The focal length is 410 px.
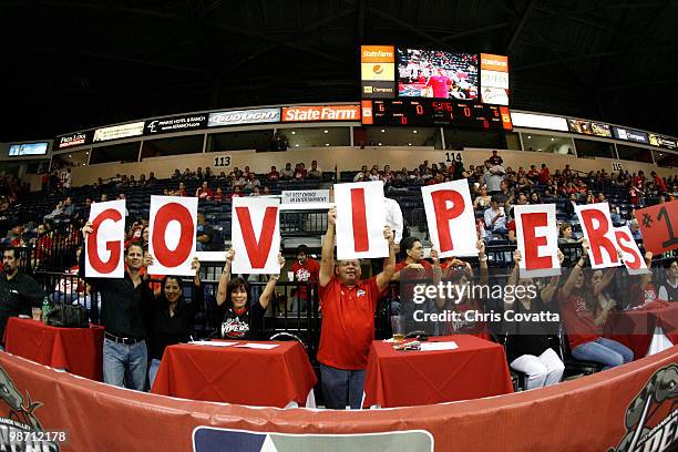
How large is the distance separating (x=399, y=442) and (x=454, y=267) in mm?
3063

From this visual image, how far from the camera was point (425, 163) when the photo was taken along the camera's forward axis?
17516 mm

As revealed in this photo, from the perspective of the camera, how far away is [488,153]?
19828mm

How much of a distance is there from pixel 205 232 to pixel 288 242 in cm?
276

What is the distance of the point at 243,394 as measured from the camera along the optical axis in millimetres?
2740

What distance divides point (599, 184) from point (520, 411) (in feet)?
62.5

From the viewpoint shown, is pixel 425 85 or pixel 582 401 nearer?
pixel 582 401

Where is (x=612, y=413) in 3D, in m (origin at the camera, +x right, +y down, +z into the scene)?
(1.07, 0.74, 1.60)

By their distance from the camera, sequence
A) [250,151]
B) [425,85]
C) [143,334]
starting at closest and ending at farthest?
[143,334] < [425,85] < [250,151]

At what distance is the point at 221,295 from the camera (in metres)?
3.62

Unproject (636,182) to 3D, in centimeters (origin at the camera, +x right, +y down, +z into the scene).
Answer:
(1307, -192, 1795)

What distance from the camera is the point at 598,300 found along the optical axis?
4.21 metres

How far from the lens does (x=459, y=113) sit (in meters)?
15.7

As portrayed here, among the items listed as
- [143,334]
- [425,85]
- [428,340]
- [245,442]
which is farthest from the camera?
[425,85]

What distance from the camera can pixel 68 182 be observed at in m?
20.0

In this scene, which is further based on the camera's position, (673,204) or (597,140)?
(597,140)

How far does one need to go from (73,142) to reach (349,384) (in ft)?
81.2

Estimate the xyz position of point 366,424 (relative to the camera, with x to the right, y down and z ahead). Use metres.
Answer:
(0.09, 0.65, 1.33)

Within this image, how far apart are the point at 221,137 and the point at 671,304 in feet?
64.9

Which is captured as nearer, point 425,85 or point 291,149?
point 425,85

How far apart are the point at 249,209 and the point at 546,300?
2.92 m

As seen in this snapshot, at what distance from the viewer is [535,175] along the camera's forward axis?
17.5 m

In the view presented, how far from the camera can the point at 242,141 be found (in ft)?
68.1
